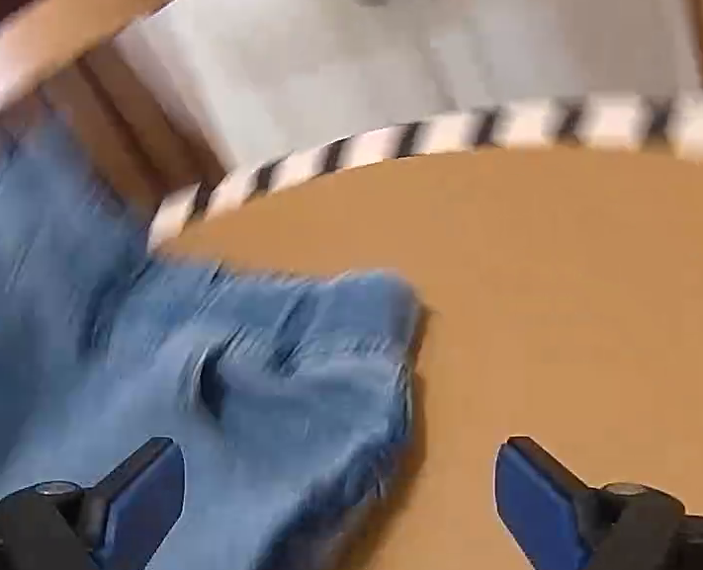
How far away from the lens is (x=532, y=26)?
3.062 ft

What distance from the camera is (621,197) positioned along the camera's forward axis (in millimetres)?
273

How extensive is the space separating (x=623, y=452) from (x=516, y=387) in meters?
0.044

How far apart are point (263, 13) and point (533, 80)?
1.298ft

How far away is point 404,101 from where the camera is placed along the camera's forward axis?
107.4 centimetres

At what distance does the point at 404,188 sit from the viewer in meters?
0.332

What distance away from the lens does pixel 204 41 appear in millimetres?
1065

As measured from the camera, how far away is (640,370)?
22.6cm

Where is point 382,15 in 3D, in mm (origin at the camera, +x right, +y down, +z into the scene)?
(43, -371, 974)

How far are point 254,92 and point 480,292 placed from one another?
0.919 m

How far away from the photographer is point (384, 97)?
1.073m

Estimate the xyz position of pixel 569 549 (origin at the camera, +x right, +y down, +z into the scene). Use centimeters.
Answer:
(3.1, 3.8, 9.7)

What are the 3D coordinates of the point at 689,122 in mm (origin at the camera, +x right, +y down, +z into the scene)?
(142, -68, 282)

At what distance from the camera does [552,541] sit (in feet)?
0.338

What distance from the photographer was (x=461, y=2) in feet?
3.052
